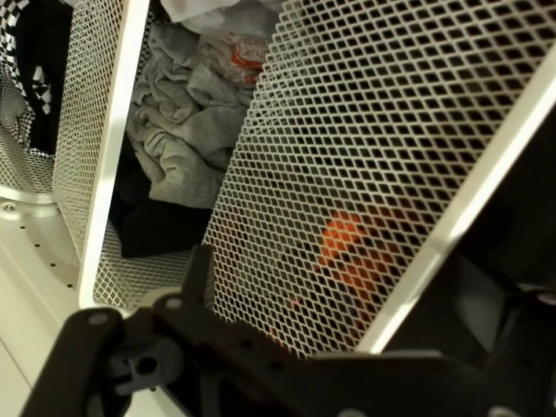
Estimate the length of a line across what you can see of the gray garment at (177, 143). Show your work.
Actual span ≈ 12.6 cm
Endpoints: (162, 200), (202, 57)
Apparent span = √((202 - 162)² + (200 - 57)²) = 148 px
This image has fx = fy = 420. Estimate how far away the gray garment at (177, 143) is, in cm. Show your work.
Distance = focal length · actual span / apparent span = 420 · 12.6 / 148 = 35.8 cm
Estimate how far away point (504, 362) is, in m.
0.084
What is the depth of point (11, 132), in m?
0.458
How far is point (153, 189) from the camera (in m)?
0.364
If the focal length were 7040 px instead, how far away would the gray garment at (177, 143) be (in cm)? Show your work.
Distance = focal length · actual span / apparent span = 7040 · 12.6 / 148 = 599.4 cm
